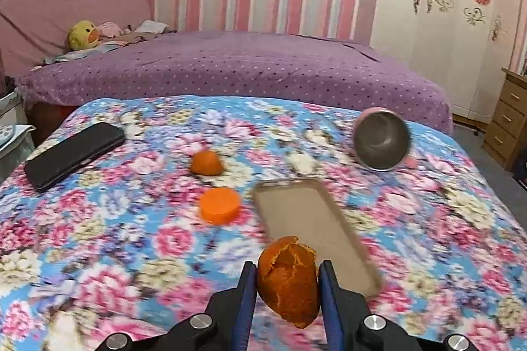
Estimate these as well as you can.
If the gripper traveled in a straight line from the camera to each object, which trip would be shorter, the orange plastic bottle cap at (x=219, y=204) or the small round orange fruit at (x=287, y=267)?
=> The small round orange fruit
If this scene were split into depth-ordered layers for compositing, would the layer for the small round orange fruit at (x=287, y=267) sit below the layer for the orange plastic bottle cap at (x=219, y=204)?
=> No
